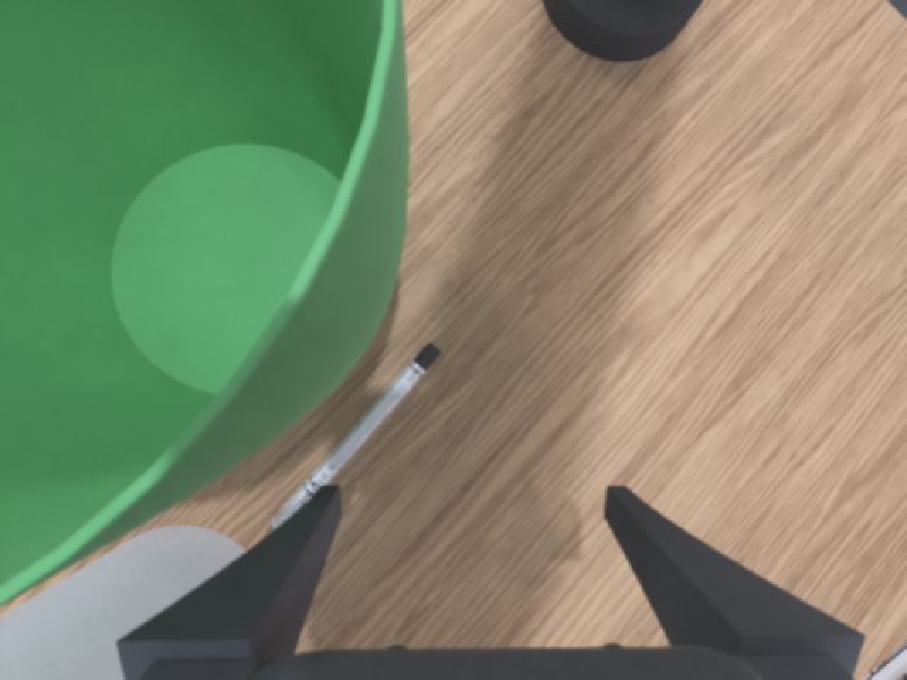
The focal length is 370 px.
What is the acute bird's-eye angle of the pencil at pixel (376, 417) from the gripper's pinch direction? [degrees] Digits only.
49
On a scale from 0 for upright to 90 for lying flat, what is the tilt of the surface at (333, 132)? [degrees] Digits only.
14
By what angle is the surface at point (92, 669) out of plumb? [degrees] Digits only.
0
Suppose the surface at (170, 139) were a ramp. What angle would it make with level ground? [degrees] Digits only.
72
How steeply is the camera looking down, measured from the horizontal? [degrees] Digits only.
84
